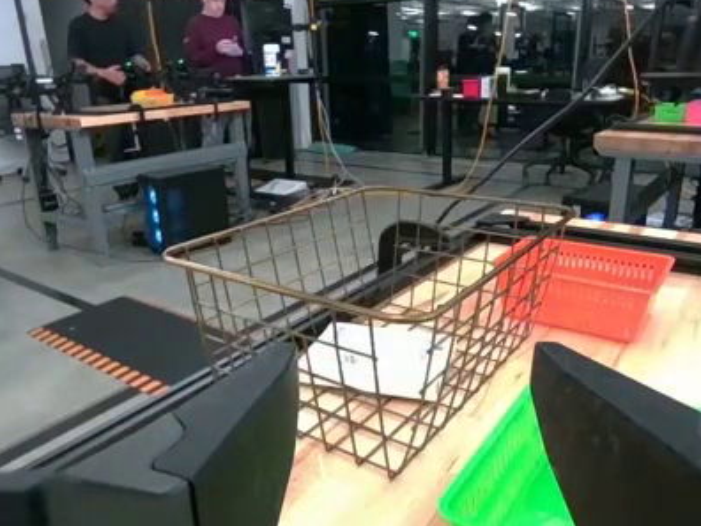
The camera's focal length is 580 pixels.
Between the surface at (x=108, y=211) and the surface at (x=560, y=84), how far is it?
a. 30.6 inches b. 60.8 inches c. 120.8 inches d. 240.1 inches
c

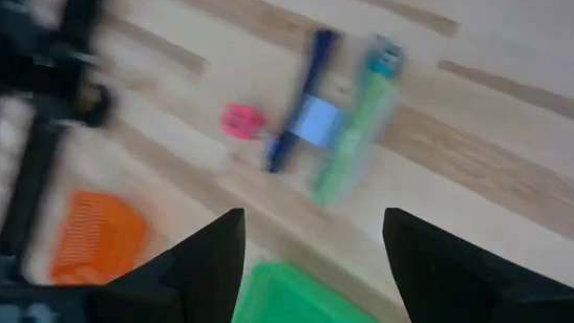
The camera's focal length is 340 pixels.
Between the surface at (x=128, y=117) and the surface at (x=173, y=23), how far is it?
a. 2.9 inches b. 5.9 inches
b

